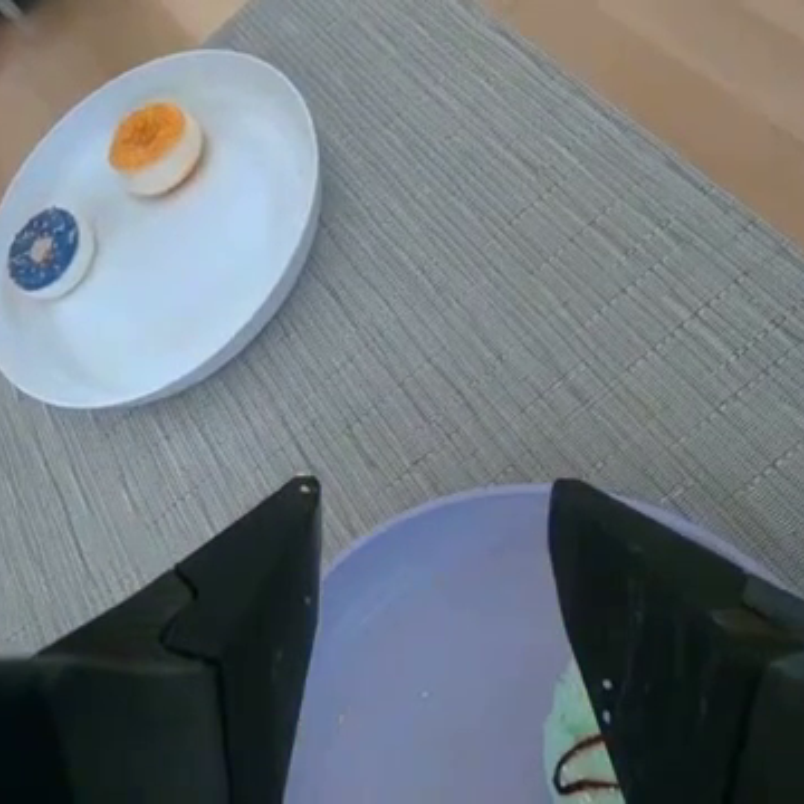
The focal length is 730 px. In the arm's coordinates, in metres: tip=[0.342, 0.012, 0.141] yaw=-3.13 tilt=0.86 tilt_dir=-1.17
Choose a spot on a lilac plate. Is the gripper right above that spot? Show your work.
Lilac plate: at (438, 648)
Going straight down, the gripper lands at: (595, 635)
Error right in the image ≈ -0.051 m
Error up in the image ≈ -0.003 m
Image right, in the arm's axes = (cos(yaw), sin(yaw)) = (cos(-3.13), sin(-3.13)) = (-1.000, -0.012)
Image up, in the arm's axes = (-sin(yaw), cos(yaw)) = (0.012, -1.000)
Move = error right × image right + error up × image up = -0.051 × (-1.000, -0.012) + (-0.003) × (0.012, -1.000) = (0.051, 0.004) m
New position = tip + move = (0.342, 0.012) + (0.051, 0.004) = (0.393, 0.016) m
Length of the move = √(0.051² + 0.004²) = 0.051 m
Lined up (within 0.02 m)? 0.051 ≥ 0.02, so no
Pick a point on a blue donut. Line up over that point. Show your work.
Blue donut: at (48, 237)
Going straight down, the gripper lands at: (595, 635)
Error right in the image ≈ -0.249 m
Error up in the image ≈ 0.205 m
Image right, in the arm's axes = (cos(yaw), sin(yaw)) = (cos(-3.13), sin(-3.13)) = (-1.000, -0.012)
Image up, in the arm's axes = (-sin(yaw), cos(yaw)) = (0.012, -1.000)
Move = error right × image right + error up × image up = -0.249 × (-1.000, -0.012) + 0.205 × (0.012, -1.000) = (0.251, -0.202) m
New position = tip + move = (0.342, 0.012) + (0.251, -0.202) = (0.593, -0.190) m
Length of the move = √(0.251² + (-0.202)²) = 0.322 m
Lined up already (within 0.02 m)? 0.322 ≥ 0.02, so no
